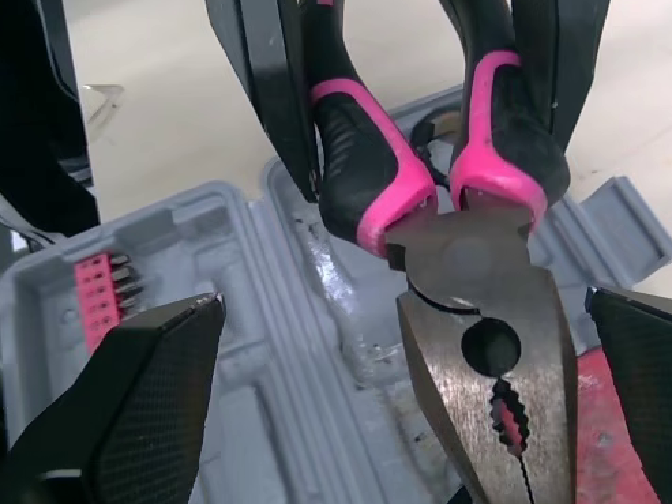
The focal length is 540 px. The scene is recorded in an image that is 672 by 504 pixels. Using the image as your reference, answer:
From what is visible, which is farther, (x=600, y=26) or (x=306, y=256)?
(x=306, y=256)

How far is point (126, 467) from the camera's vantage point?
0.06 meters

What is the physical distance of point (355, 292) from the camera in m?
0.24

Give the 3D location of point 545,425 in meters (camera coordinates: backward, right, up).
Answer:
(-0.077, 0.031, -0.026)

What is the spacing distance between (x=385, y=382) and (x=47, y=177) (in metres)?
0.81

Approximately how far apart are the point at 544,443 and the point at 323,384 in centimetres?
14.8

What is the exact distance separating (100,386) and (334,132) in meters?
0.07

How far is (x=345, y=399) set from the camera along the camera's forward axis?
213 mm

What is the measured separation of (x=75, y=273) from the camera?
24.9 centimetres

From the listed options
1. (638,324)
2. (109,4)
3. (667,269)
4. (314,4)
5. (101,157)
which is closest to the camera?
(638,324)

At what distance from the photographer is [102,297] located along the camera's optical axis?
24.1 centimetres

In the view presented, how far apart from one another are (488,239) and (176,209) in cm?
18.7

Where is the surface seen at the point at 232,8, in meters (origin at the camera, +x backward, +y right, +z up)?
(-0.103, -0.020, 0.047)

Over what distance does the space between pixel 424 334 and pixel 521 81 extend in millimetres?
63

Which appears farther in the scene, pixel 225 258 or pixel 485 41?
pixel 225 258

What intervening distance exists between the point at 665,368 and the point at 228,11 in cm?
9.9

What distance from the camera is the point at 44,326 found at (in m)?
0.25

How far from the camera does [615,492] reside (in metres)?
0.17

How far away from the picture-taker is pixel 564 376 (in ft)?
0.26

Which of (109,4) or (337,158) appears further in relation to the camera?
(109,4)

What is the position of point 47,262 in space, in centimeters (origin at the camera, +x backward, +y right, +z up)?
(-25.1, -13.4, -0.5)

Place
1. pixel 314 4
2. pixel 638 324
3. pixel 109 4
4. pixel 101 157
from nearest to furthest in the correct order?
pixel 638 324, pixel 314 4, pixel 101 157, pixel 109 4

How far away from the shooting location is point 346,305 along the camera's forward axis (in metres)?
0.23
